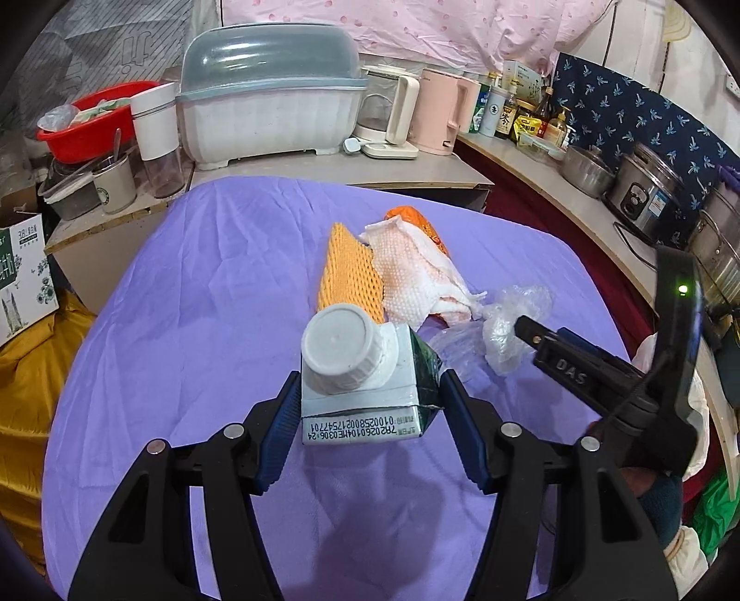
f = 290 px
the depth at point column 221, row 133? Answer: 413 millimeters
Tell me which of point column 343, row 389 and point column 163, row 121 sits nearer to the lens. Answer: point column 343, row 389
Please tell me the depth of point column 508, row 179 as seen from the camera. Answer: 636 millimeters
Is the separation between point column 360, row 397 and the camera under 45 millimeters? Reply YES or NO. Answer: NO
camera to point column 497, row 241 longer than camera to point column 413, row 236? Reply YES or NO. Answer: YES
